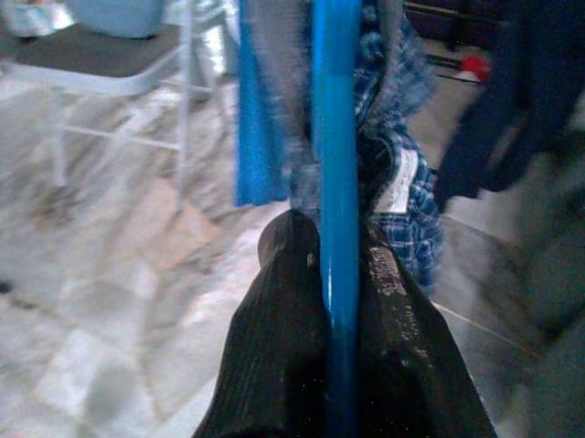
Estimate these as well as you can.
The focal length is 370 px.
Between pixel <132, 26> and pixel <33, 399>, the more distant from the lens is pixel <132, 26>.
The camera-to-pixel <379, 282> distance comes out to 66 mm.
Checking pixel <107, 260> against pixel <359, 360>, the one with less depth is pixel <359, 360>.
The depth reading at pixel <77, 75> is 850 mm.
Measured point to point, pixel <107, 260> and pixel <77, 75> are 463 mm apart.
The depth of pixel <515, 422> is 807 mm.
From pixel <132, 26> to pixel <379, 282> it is 1093 mm.
